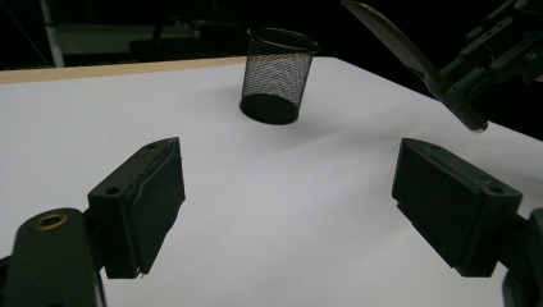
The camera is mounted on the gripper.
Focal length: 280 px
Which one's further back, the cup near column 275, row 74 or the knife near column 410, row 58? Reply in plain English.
Of the two, the cup near column 275, row 74 and the knife near column 410, row 58, the farther is the cup.
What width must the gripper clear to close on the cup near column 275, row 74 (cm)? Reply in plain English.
To fit around the cup near column 275, row 74, the fingers should spread 7.7 cm.
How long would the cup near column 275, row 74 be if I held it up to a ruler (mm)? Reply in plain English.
End to end, the cup near column 275, row 74 spans about 128 mm.
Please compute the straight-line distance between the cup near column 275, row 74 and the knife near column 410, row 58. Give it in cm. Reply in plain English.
The straight-line distance between the cup near column 275, row 74 and the knife near column 410, row 58 is 14.1 cm.
